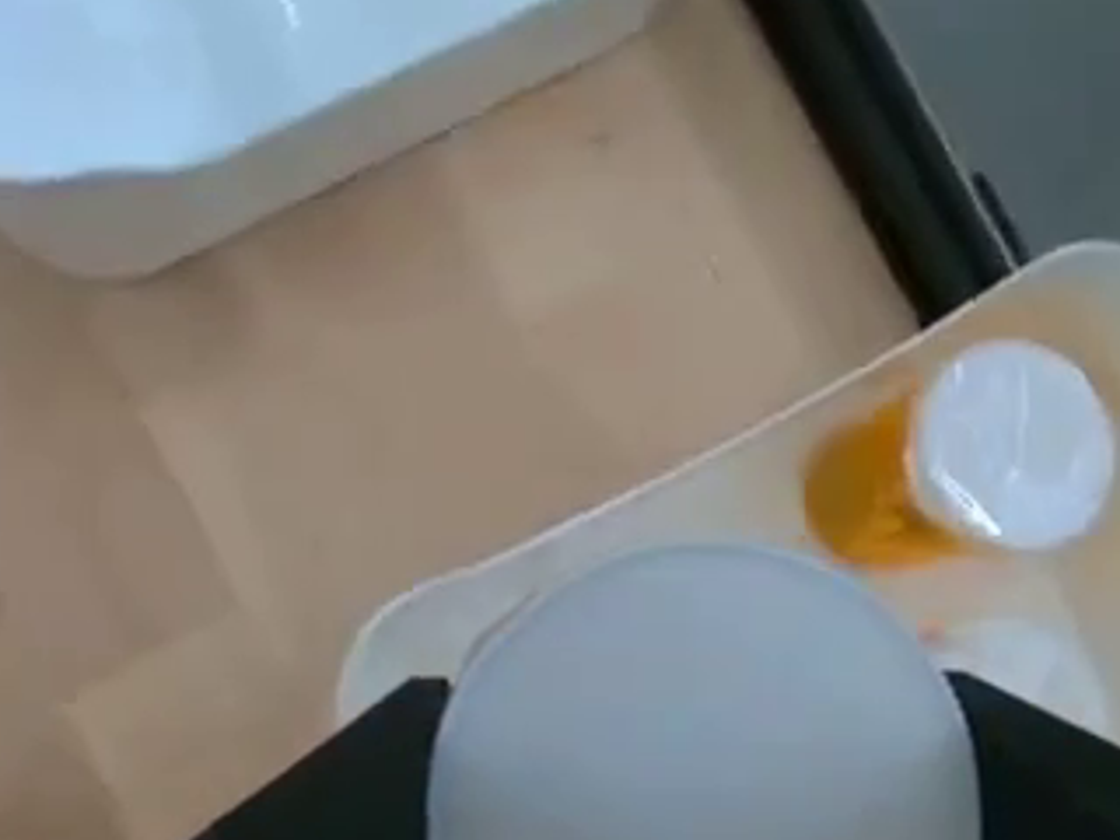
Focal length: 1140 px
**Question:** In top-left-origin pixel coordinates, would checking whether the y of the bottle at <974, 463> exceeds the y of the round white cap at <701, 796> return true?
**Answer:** no

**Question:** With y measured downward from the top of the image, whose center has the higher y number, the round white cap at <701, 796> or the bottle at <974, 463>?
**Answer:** the round white cap

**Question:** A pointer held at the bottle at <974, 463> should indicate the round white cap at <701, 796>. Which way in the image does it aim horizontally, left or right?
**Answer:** left

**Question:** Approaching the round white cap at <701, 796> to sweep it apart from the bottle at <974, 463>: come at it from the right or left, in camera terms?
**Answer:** right

